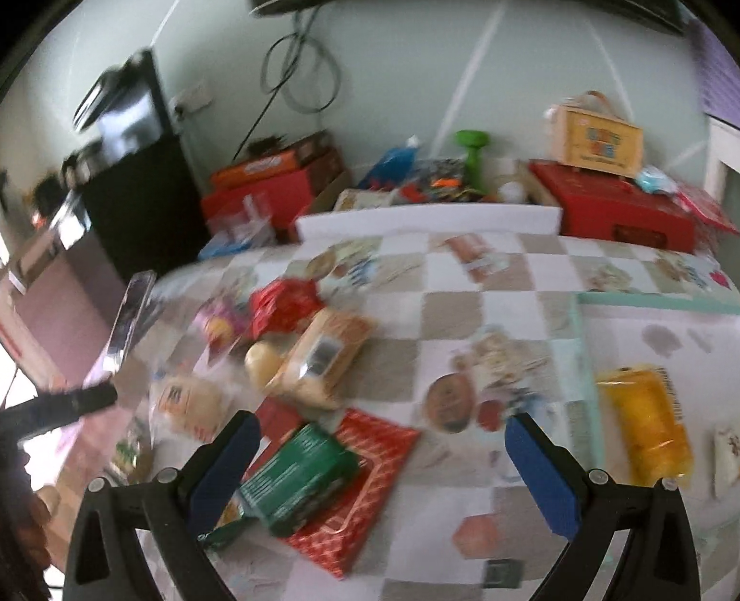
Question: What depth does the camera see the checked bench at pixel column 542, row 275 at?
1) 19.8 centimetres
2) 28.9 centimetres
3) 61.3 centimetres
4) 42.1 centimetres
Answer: 2

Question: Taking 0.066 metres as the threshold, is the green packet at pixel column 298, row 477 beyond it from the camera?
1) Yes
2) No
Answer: 1

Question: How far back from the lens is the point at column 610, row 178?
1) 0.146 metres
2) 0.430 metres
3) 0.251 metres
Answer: 2

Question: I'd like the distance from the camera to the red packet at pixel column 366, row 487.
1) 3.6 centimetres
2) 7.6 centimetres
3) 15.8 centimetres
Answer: 3

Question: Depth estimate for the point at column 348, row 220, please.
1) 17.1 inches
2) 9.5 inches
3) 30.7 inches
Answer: 1

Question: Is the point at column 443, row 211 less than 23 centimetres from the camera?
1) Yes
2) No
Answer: 2

